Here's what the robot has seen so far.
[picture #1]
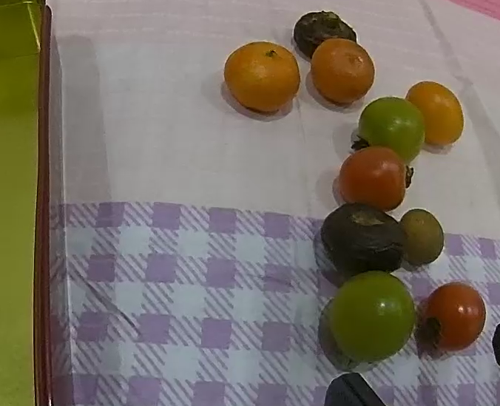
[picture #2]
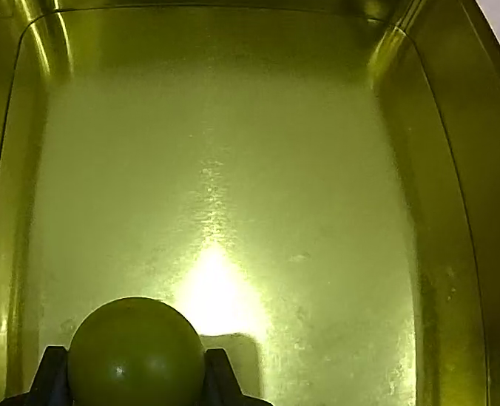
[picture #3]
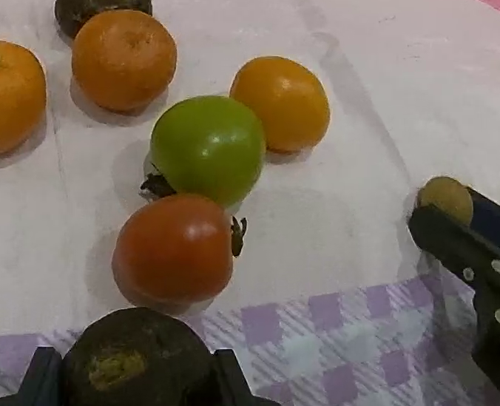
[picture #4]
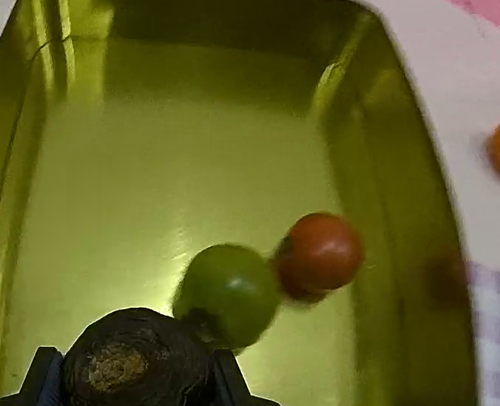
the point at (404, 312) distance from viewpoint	18.5 cm
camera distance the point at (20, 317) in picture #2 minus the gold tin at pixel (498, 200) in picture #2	-2.0 cm
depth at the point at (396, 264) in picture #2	15.3 cm
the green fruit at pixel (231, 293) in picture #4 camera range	14.3 cm
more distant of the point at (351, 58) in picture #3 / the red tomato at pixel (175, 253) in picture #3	the point at (351, 58) in picture #3
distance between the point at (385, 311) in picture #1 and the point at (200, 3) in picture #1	23.2 cm
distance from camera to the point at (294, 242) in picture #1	20.9 cm
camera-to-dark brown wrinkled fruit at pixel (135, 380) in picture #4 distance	10.1 cm
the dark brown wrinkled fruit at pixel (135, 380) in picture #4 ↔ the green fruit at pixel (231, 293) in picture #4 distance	4.9 cm
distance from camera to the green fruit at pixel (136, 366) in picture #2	9.7 cm
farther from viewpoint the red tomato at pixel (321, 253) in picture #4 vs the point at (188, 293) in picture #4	the red tomato at pixel (321, 253) in picture #4
